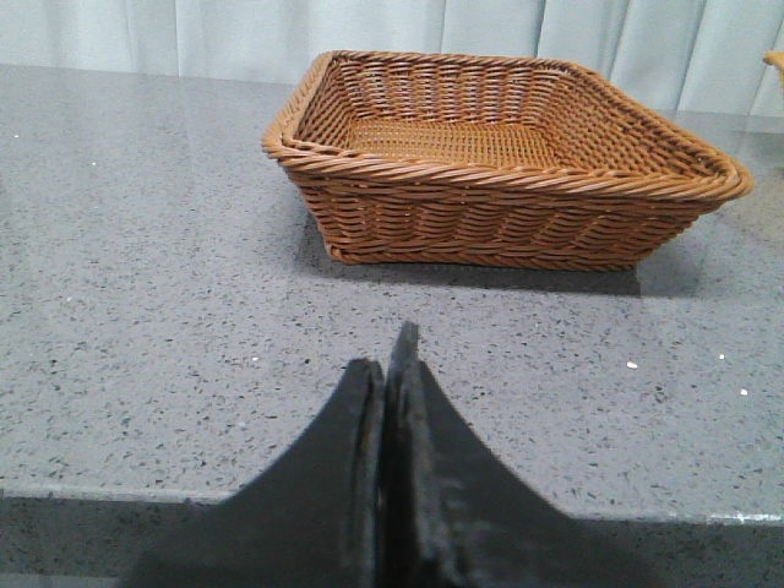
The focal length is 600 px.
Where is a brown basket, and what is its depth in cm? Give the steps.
Position in the image: (429, 164)
Endpoints: (269, 154), (743, 168)
Span in pixels = sqrt((743 - 269)^2 + (168 - 154)^2) = 474 px
Physical span: about 23.1 cm
Depth = focal length * physical span / span in pixels = 600 * 23.1 / 474 = 29.2 cm
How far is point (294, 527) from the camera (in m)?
0.062
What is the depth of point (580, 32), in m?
0.719
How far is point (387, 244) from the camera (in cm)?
31.1
